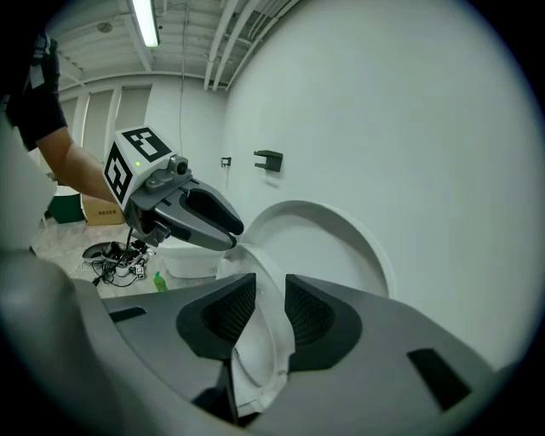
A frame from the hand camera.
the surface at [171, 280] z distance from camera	938 mm.
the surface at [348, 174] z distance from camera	354 mm.
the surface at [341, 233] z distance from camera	159 mm.
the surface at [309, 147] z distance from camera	486 mm.
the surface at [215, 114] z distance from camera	2132 mm.
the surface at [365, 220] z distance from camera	314 mm.
